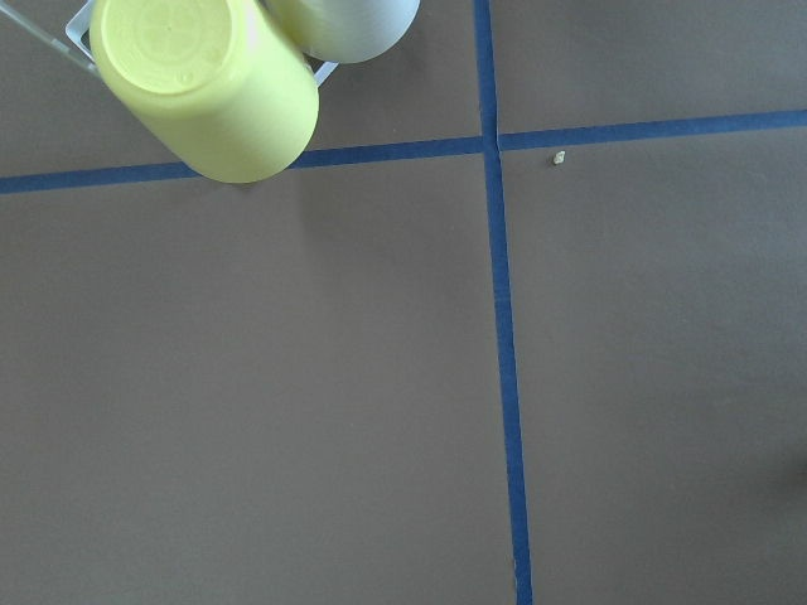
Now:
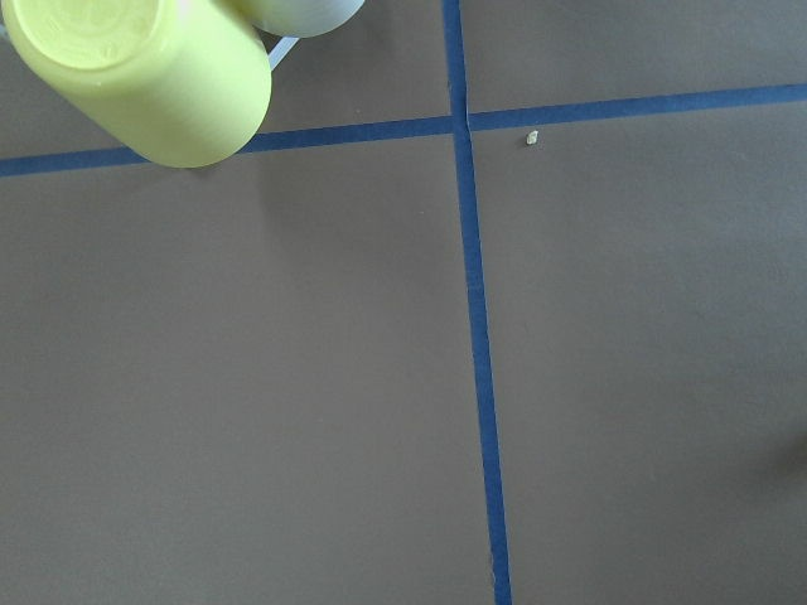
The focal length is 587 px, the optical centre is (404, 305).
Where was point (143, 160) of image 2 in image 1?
[194, 176]
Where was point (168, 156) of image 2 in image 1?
[223, 172]
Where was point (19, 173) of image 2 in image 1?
[74, 185]
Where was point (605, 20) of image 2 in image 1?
[630, 47]
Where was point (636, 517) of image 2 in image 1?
[656, 526]
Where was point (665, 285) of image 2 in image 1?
[686, 300]
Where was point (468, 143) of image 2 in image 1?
[498, 161]
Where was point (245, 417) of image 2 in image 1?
[280, 420]
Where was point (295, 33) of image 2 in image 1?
[341, 59]
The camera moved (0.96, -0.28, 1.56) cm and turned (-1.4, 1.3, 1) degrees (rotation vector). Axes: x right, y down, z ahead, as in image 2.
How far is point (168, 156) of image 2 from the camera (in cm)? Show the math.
Match in image 1: (223, 172)
Lens distortion: small
Without the rotation = (223, 172) rotated by (1.4, -1.3, -1) degrees = (205, 159)
Parallax in x = 205 - 168 = 37 px
Pixels from centre = 205 - 404 = -199 px
Depth = (focal length * move right - pixels from centre * move ahead) / parallax = (587 * 0.96 - (-199) * 1.56) / 37 = (563.52 - (-310.44)) / 37 = 873.96 / 37 = 23.6 cm
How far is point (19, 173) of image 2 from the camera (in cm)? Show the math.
Match in image 1: (74, 185)
Lens distortion: small
Without the rotation = (74, 185) rotated by (1.4, -1.3, -1) degrees = (52, 174)
Parallax in x = 52 - 19 = 33 px
Pixels from centre = 52 - 404 = -352 px
Depth = (focal length * move right - pixels from centre * move ahead) / parallax = (587 * 0.96 - (-352) * 1.56) / 33 = (563.52 - (-549.12)) / 33 = 1112.64 / 33 = 33.7 cm
